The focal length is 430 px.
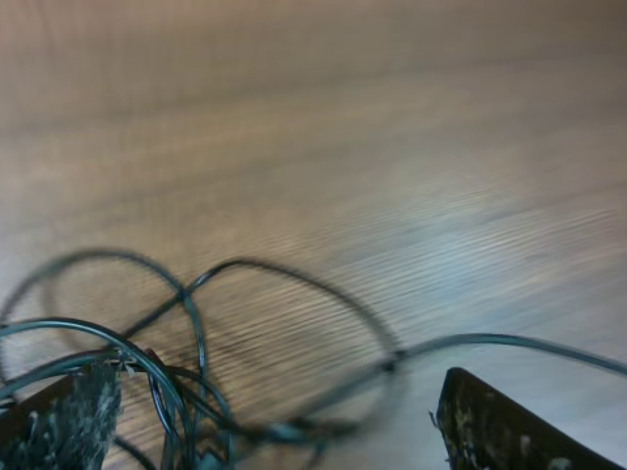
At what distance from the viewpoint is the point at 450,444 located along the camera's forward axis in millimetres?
93

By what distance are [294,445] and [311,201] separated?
0.123 meters

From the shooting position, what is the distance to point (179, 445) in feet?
0.612

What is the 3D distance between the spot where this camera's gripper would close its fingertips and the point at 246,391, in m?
0.116

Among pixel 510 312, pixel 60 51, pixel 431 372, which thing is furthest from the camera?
pixel 510 312

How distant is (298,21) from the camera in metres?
0.244

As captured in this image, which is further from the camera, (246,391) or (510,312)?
(510,312)

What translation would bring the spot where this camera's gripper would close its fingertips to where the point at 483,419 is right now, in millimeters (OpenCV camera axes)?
(38, -1, -17)

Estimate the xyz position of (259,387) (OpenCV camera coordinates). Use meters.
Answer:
(-0.027, 0.074, 0.203)

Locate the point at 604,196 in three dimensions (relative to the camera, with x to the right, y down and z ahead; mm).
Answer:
(202, -27, 307)

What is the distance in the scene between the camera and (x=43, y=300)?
0.579 ft

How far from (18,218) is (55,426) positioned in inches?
5.77

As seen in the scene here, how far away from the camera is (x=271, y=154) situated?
0.225m

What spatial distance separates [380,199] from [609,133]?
19.9 cm

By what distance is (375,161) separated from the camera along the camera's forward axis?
9.71 inches

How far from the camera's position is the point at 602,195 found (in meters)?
0.307

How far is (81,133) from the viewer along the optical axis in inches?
7.60

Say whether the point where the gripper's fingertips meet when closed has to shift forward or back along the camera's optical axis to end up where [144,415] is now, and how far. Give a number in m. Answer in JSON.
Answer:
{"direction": "forward", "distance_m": 0.089}

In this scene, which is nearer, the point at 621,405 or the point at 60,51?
the point at 60,51

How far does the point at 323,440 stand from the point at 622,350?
214 millimetres

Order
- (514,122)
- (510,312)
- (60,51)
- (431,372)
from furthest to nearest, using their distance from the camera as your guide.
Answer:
(514,122) → (510,312) → (431,372) → (60,51)

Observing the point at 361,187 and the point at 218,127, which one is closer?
the point at 218,127

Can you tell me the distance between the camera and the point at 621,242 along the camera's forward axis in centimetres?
30.6

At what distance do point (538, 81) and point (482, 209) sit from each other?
110mm

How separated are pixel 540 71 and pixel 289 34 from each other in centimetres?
18.4

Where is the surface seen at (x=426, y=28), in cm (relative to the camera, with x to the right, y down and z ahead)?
(7.2, -13.3, 27.6)

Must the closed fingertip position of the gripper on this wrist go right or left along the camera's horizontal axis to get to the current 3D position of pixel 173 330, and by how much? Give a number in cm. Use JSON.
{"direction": "left", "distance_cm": 5.8}
